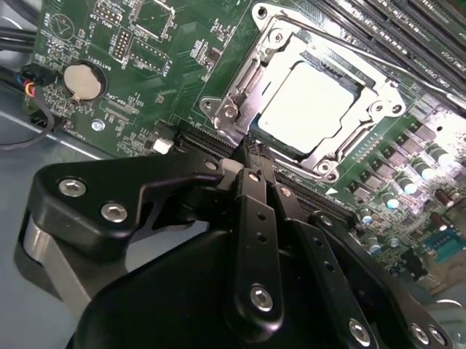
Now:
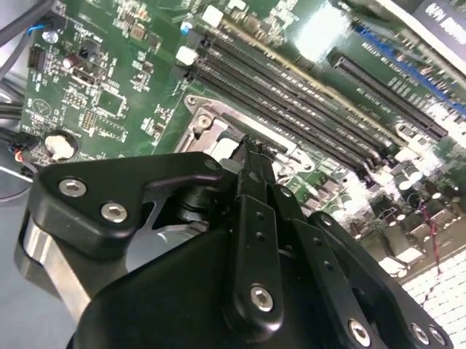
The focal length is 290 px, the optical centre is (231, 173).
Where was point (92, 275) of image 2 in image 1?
on the gripper
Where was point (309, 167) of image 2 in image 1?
[399, 109]
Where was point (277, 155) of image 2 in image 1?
[363, 91]
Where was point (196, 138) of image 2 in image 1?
[264, 65]
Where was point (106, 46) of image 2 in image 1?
out of view
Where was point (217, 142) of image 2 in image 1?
[290, 70]
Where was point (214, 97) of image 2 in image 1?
[292, 6]
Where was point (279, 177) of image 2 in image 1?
[360, 123]
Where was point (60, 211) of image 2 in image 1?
on the gripper
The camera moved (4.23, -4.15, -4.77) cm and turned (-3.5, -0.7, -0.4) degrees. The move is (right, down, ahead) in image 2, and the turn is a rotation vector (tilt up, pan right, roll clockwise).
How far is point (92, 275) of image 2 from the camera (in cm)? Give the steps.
In image 1: it moves with the camera, so can't triangulate
Estimated depth ~ 6.5 cm
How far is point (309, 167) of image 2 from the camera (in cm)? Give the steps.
In image 1: (399, 109)
Lens distortion: small
With the camera's turn undone = (399, 109) rotated by (3.5, 0.7, 0.4) degrees = (407, 91)
Disparity in x = 407 - 309 = 98 px
Pixels from centre = 407 - 231 = 176 px
Depth = (focal length * move right - pixels from centre * move ahead) / disparity = (290 * 4.23 - 176 * (-4.77)) / 98 = (1226.7 - (-839.52)) / 98 = 2066.22 / 98 = 21.1 cm
